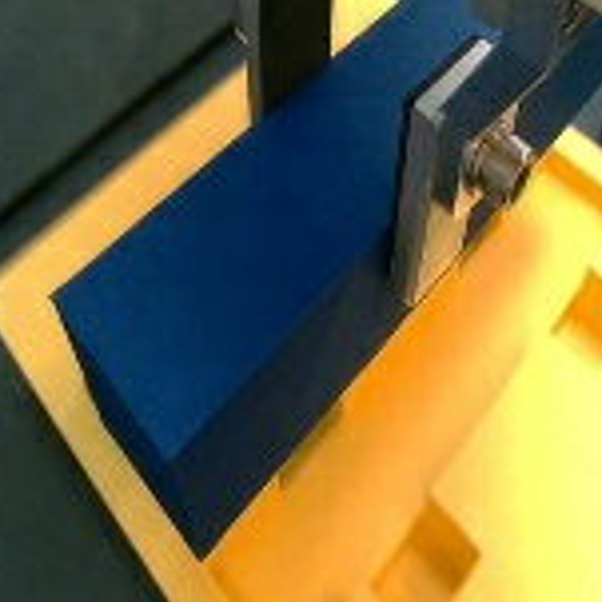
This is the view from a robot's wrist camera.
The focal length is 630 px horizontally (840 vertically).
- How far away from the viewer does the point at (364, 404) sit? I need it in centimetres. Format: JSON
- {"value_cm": 23.5}
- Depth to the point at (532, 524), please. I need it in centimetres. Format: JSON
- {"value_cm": 20.2}
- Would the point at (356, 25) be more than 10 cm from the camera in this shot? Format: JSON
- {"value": true}
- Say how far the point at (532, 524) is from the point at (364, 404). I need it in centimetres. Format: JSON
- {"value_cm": 6.7}
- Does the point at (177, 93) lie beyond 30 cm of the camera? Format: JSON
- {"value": true}
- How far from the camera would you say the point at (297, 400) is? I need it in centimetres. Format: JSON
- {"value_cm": 13.1}
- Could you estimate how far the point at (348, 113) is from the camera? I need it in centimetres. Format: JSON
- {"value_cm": 14.4}
